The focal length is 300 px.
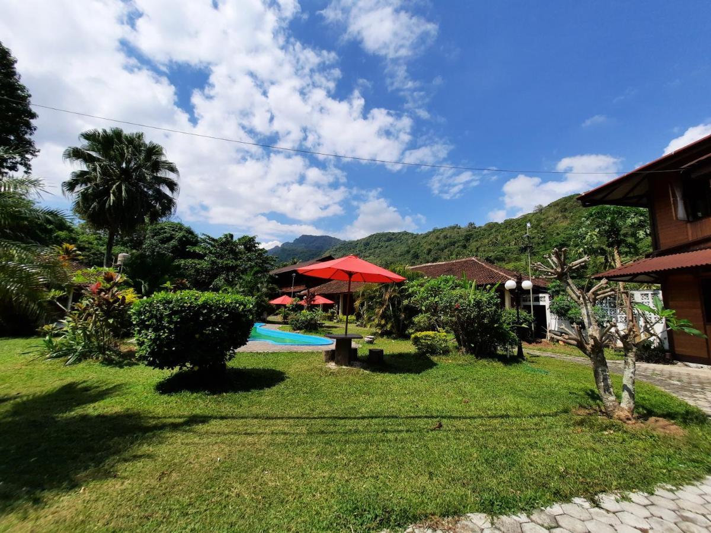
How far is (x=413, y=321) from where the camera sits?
39.6ft

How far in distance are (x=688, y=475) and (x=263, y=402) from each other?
5.05 m

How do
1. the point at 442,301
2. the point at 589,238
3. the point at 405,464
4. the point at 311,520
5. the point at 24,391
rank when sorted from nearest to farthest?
1. the point at 311,520
2. the point at 405,464
3. the point at 24,391
4. the point at 442,301
5. the point at 589,238

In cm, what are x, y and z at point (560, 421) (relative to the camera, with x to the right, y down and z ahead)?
(287, 217, 417)

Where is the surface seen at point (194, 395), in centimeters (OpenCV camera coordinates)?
(-262, 211, 487)

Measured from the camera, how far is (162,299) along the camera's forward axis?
4980 mm

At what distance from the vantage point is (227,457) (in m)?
3.08

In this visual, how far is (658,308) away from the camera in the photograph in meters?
4.09

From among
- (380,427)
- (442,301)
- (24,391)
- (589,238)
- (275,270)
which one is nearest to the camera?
(380,427)

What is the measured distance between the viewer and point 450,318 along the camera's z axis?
8.69m

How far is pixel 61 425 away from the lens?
3701 mm

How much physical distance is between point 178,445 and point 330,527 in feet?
6.97

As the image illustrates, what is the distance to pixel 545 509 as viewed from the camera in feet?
7.99

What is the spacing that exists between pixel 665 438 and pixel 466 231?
199ft

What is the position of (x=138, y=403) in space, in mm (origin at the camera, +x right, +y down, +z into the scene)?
(-3305, 2078, 4543)

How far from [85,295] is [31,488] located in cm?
639

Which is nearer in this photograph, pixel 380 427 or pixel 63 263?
pixel 380 427

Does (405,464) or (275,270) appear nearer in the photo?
(405,464)

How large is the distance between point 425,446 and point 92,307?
8.02 meters

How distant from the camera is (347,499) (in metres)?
2.46

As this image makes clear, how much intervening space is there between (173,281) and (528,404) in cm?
1285

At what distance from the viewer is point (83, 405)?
441cm

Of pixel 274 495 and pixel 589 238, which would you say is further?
pixel 589 238
